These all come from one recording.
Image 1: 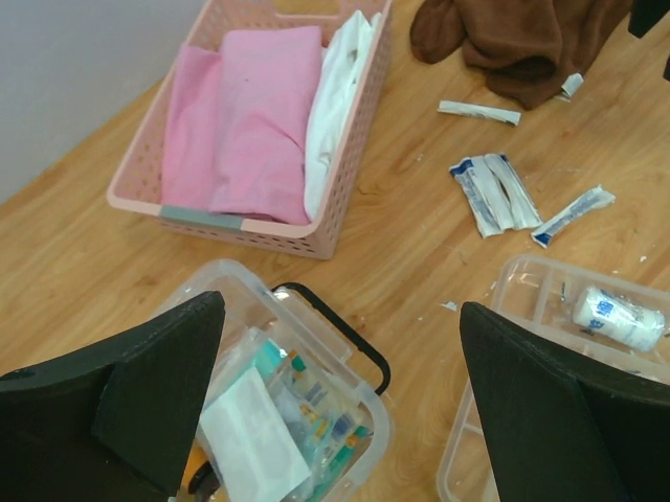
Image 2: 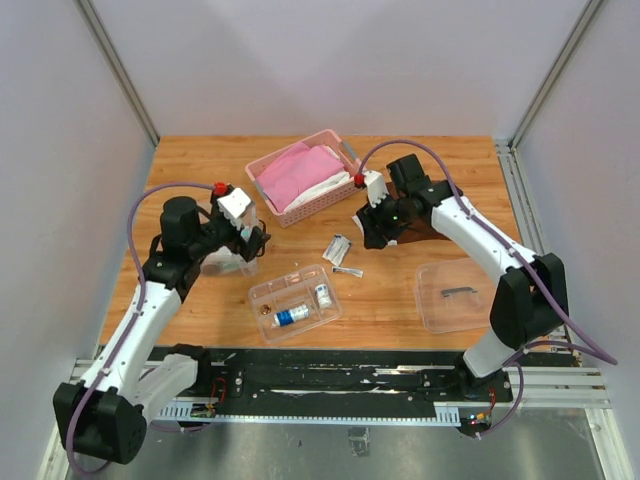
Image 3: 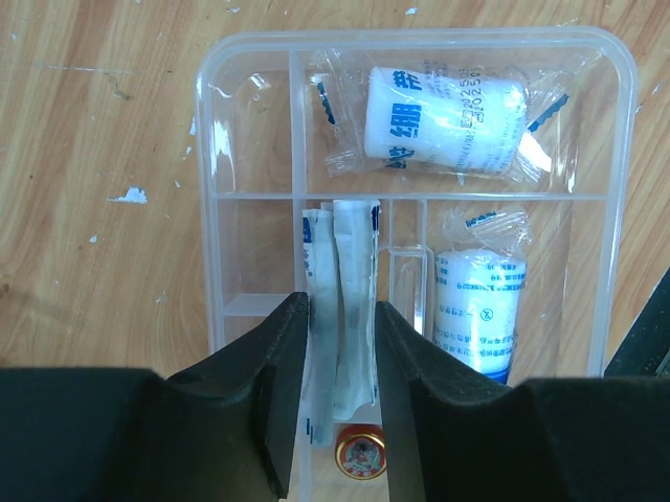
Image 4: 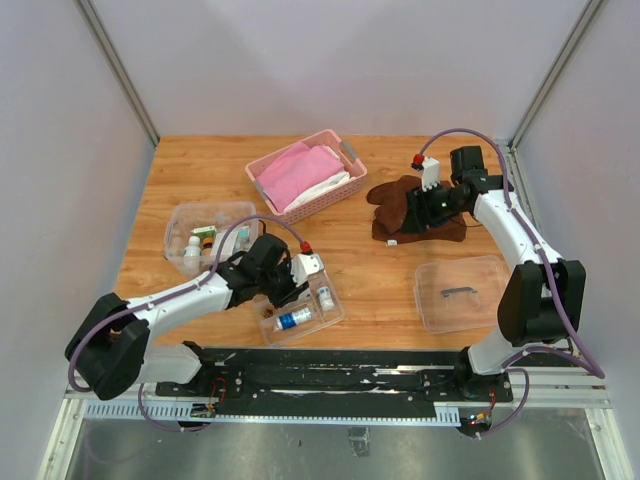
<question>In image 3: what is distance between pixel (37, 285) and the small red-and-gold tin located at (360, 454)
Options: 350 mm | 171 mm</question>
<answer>171 mm</answer>
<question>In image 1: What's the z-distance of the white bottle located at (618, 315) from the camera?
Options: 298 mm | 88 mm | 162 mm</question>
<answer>298 mm</answer>
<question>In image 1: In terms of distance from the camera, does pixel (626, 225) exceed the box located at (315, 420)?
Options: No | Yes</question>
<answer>Yes</answer>
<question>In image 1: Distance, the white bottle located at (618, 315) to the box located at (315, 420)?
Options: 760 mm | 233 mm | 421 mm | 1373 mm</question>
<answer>233 mm</answer>
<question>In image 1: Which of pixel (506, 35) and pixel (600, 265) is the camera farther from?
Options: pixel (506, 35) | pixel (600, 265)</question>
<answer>pixel (506, 35)</answer>
